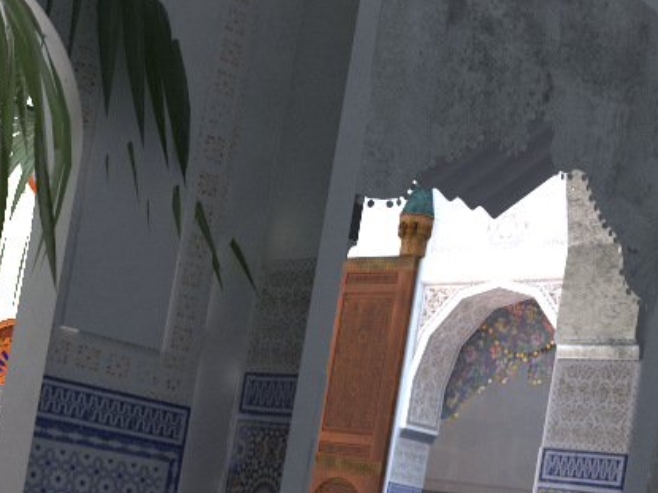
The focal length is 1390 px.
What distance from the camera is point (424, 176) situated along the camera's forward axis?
15.1 ft

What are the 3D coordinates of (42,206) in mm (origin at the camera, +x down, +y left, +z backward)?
(-64, 460, -2227)

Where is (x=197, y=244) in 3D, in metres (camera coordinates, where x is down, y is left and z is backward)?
(0.00, 0.29, -3.08)

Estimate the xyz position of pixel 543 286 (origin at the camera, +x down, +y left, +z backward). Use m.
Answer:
(0.21, -1.05, -7.04)

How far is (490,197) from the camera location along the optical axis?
15.5 feet

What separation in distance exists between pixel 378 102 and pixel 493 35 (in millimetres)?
406

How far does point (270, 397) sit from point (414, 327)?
457cm

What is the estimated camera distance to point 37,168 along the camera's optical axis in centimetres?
225

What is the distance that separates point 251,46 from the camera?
3.21 metres

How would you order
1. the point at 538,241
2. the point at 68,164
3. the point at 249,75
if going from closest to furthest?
the point at 68,164 → the point at 249,75 → the point at 538,241

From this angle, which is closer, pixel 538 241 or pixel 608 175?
pixel 608 175

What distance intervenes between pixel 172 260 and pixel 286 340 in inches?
12.1

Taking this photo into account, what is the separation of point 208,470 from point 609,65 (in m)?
1.43

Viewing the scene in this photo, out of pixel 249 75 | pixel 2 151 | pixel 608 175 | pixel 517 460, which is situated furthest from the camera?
pixel 517 460

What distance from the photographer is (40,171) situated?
224cm

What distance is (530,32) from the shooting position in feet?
11.2

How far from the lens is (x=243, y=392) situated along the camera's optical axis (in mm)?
3141

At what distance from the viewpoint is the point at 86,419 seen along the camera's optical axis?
2861mm

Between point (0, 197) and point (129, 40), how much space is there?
0.80 metres

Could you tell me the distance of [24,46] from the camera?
227 cm

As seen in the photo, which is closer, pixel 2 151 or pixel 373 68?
pixel 2 151

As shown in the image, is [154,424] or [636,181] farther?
[636,181]

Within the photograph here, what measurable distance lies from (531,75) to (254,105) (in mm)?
676
